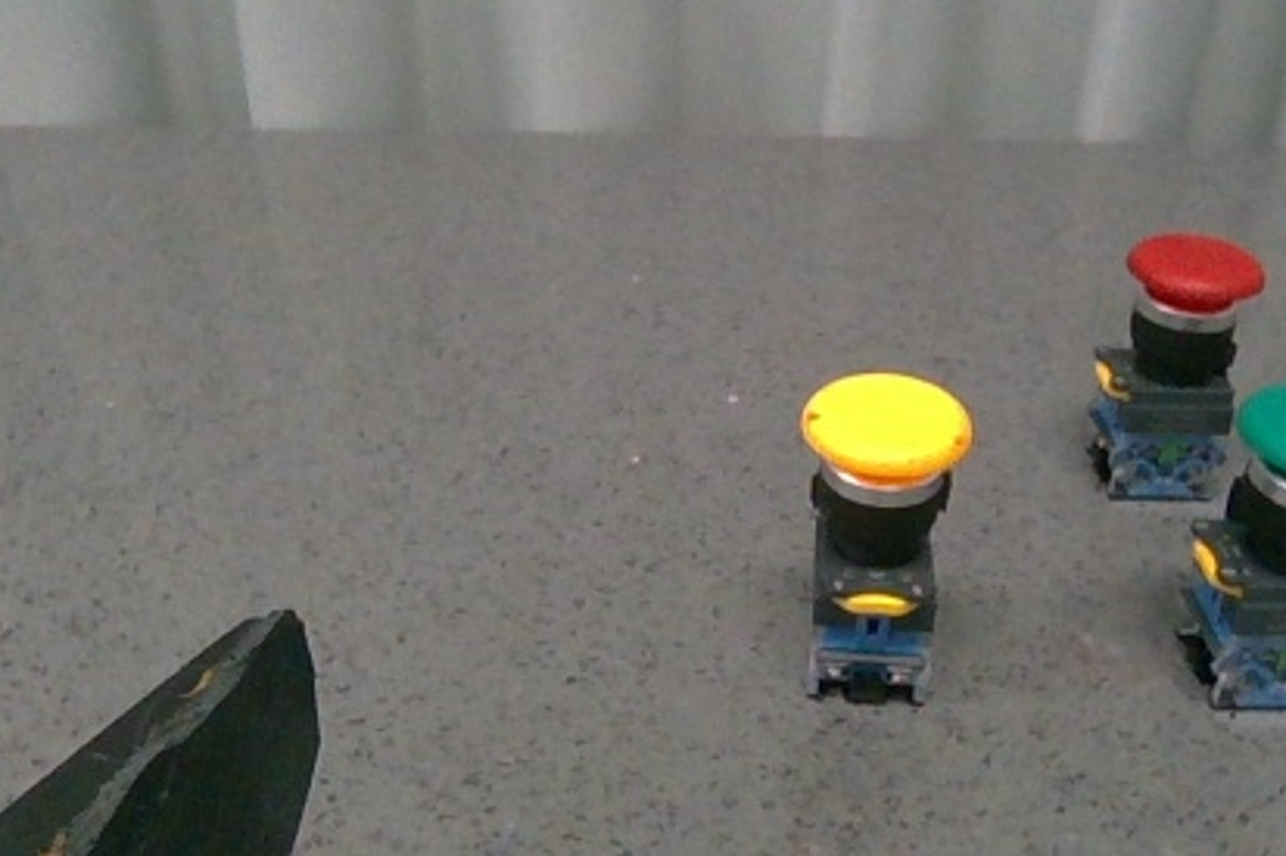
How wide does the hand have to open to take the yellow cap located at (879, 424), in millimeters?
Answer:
The span of the yellow cap located at (879, 424) from edge to edge is 38 millimeters.
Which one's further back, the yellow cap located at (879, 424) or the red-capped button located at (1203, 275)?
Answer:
In this photo, of the yellow cap located at (879, 424) and the red-capped button located at (1203, 275), the more distant one is the red-capped button.
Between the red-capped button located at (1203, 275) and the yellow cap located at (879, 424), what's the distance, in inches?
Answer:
The 3D distance between the red-capped button located at (1203, 275) and the yellow cap located at (879, 424) comes to 5.2 inches.
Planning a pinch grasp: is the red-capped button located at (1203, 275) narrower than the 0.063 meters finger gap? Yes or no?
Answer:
Yes.
